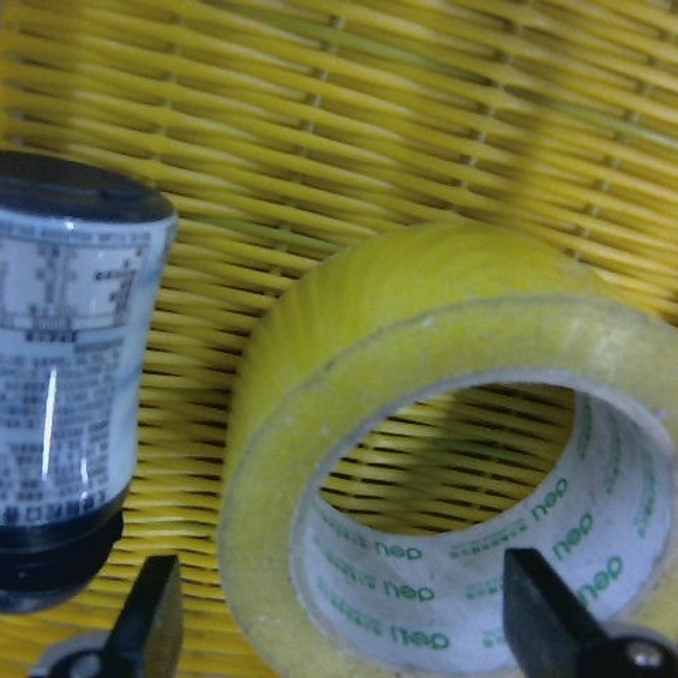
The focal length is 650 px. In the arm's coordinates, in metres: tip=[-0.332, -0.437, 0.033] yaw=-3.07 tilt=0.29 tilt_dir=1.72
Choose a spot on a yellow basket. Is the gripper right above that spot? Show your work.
Yellow basket: at (430, 127)
Where the gripper would land: (340, 580)
Offset right in the image: about 0.021 m
Offset up in the image: about 0.104 m
Image right, in the arm's axes = (cos(yaw), sin(yaw)) = (cos(-3.07), sin(-3.07)) = (-0.997, -0.072)
Image up, in the arm's axes = (-sin(yaw), cos(yaw)) = (0.072, -0.997)
Move = offset right * image right + offset up * image up = 0.021 * (-0.997, -0.072) + 0.104 * (0.072, -0.997) = (-0.013, -0.105) m
Goal = tip + move = (-0.332, -0.437) + (-0.013, -0.105) = (-0.345, -0.542) m
Distance to move = sqrt((-0.013)^2 + (-0.105)^2) = 0.106 m
Lined up (within 0.02 m)? 0.106 >= 0.02, so no
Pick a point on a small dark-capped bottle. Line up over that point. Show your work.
Small dark-capped bottle: at (20, 382)
Where the gripper would land: (340, 580)
Offset right in the image: about -0.061 m
Offset up in the image: about 0.064 m
Image right, in the arm's axes = (cos(yaw), sin(yaw)) = (cos(-3.07), sin(-3.07)) = (-0.997, -0.072)
Image up, in the arm's axes = (-sin(yaw), cos(yaw)) = (0.072, -0.997)
Move = offset right * image right + offset up * image up = -0.061 * (-0.997, -0.072) + 0.064 * (0.072, -0.997) = (0.065, -0.059) m
Goal = tip + move = (-0.332, -0.437) + (0.065, -0.059) = (-0.267, -0.496) m
Distance to move = sqrt(0.065^2 + (-0.059)^2) = 0.088 m
Lined up before moving (within 0.02 m)? 0.088 >= 0.02, so no
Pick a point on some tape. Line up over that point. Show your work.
Tape: at (403, 304)
Where the gripper would land: (340, 580)
Offset right in the image: about 0.009 m
Offset up in the image: about 0.076 m
Image right, in the arm's axes = (cos(yaw), sin(yaw)) = (cos(-3.07), sin(-3.07)) = (-0.997, -0.072)
Image up, in the arm's axes = (-sin(yaw), cos(yaw)) = (0.072, -0.997)
Move = offset right * image right + offset up * image up = 0.009 * (-0.997, -0.072) + 0.076 * (0.072, -0.997) = (-0.004, -0.076) m
Goal = tip + move = (-0.332, -0.437) + (-0.004, -0.076) = (-0.336, -0.513) m
Distance to move = sqrt((-0.004)^2 + (-0.076)^2) = 0.076 m
Lined up before moving (within 0.02 m)? 0.076 >= 0.02, so no
